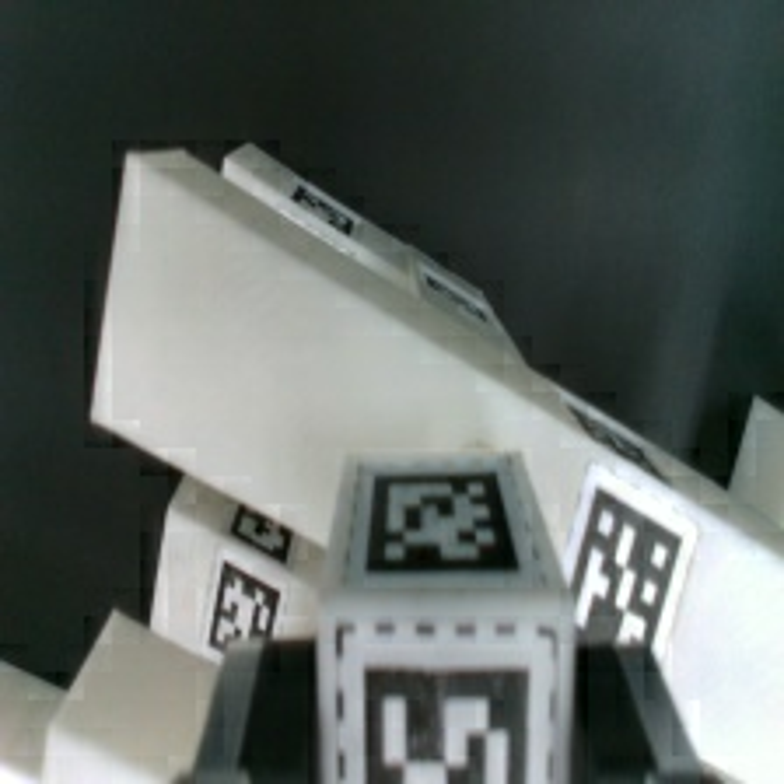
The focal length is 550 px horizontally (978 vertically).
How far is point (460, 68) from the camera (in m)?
0.198
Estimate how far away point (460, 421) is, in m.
0.114
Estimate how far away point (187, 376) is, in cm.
10.9
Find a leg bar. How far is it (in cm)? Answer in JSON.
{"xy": [442, 596], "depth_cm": 6.7}
